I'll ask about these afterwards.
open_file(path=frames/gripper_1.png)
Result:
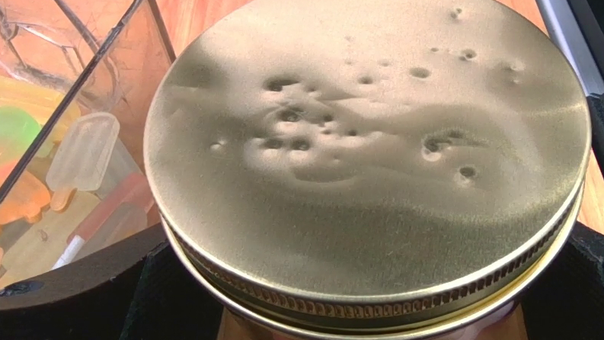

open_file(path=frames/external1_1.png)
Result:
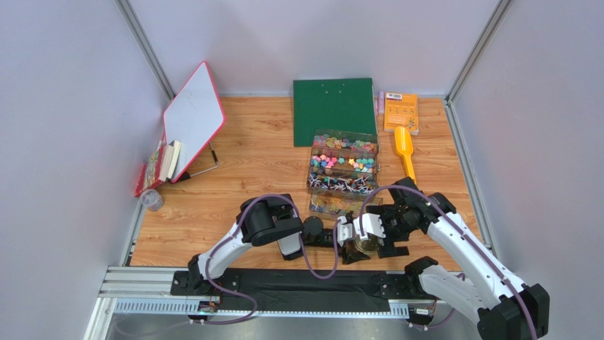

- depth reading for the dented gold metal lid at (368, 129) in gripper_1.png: 85 millimeters
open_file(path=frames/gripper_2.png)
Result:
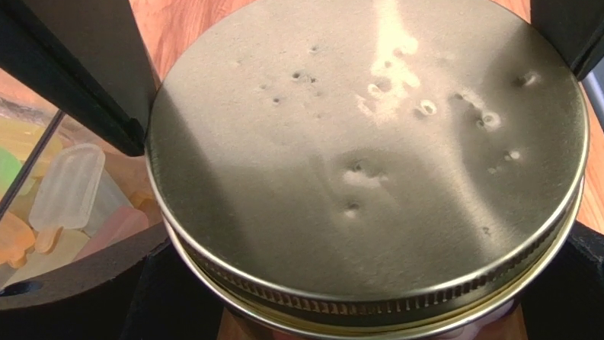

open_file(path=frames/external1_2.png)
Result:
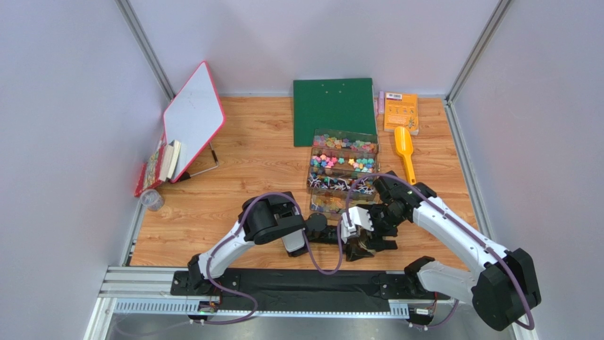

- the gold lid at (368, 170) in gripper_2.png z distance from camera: 80 millimeters
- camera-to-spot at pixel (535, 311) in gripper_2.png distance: 118 millimeters
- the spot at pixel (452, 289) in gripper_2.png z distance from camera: 68 millimeters
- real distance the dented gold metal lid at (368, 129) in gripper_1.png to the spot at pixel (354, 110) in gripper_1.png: 5 millimeters
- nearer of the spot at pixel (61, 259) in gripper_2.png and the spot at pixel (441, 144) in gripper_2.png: the spot at pixel (441, 144) in gripper_2.png
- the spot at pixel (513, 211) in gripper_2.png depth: 72 millimeters
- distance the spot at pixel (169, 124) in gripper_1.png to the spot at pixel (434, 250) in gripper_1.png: 52 millimeters
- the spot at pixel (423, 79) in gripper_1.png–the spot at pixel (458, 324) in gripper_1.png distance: 44 millimeters
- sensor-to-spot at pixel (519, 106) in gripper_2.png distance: 82 millimeters
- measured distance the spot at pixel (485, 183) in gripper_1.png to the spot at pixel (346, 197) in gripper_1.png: 22 millimeters
